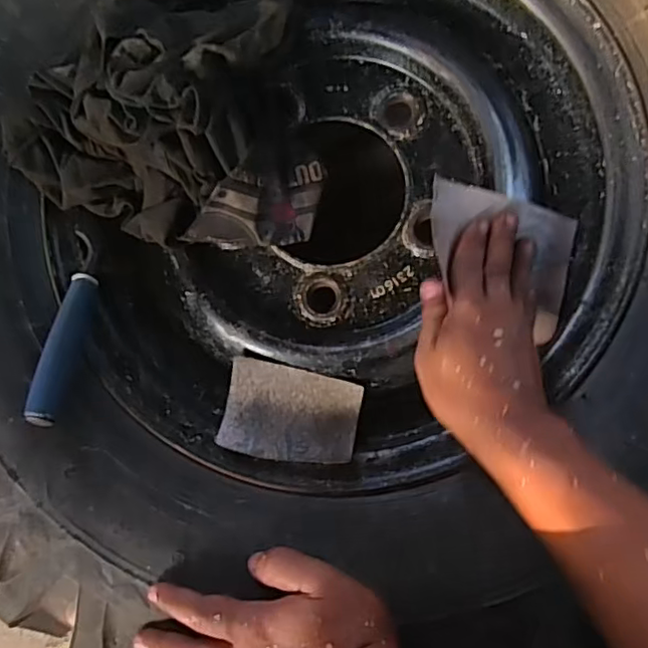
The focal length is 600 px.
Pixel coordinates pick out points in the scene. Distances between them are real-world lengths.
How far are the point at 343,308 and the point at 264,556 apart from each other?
0.18 metres

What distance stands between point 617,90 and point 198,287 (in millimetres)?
336

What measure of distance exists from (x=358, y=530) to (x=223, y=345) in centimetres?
16.8

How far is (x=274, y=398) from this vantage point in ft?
1.49

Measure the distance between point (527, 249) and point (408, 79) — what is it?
0.16 meters

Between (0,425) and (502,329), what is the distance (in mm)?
351

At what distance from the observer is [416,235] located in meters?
0.46

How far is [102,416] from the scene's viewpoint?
0.43m

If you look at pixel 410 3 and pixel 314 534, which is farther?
pixel 410 3

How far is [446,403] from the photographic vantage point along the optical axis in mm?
362

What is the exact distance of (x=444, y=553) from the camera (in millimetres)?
388

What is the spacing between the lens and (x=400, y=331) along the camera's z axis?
1.429 ft

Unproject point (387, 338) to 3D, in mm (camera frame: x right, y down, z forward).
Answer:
(46, 10, 435)

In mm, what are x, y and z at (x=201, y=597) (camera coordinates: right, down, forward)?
(-77, 172, 375)

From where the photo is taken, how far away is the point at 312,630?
345 millimetres

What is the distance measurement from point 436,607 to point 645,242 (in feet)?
0.91

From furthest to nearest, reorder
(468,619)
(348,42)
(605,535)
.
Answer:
(348,42), (468,619), (605,535)

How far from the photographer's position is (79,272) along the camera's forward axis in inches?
17.60

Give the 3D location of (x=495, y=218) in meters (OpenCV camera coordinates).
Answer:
(0.121, -0.075, 0.424)

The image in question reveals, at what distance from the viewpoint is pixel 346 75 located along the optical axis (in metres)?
0.48

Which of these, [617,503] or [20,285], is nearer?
[617,503]

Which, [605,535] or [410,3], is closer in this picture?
[605,535]

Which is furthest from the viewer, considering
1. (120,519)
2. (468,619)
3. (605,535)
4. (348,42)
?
(348,42)
